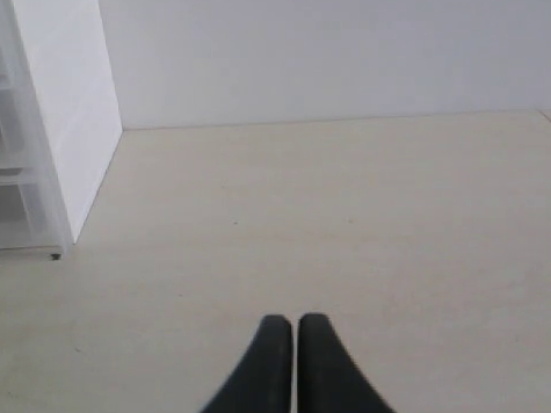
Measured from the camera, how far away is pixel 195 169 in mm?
596

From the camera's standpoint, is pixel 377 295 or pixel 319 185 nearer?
pixel 377 295

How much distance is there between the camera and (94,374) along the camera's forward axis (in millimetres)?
365

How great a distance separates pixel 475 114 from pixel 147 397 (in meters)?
0.528

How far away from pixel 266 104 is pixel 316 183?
0.157 meters

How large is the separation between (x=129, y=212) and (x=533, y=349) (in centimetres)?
35.1

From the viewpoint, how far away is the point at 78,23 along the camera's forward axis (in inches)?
20.91

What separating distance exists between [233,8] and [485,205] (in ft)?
1.090

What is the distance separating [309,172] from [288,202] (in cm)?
6.3

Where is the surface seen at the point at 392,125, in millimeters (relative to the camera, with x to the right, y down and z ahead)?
(141, -97, 679)

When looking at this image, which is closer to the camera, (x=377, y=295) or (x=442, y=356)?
(x=442, y=356)

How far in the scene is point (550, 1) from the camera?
2.041 feet

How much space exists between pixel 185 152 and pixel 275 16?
6.98 inches

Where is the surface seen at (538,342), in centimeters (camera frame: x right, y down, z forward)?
(17.3, 8.9, 37.1)

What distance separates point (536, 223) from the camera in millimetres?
492

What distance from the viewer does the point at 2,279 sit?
0.452m

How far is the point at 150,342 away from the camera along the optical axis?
386mm

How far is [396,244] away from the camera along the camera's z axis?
0.472 m

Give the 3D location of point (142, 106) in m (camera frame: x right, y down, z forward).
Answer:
(-0.154, -0.116, 0.672)

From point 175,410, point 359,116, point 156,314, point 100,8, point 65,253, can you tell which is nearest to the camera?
point 175,410

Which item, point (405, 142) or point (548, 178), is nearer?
point (548, 178)

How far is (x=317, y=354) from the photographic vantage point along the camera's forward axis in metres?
0.097

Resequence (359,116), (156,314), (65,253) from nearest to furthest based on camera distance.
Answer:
(156,314) → (65,253) → (359,116)
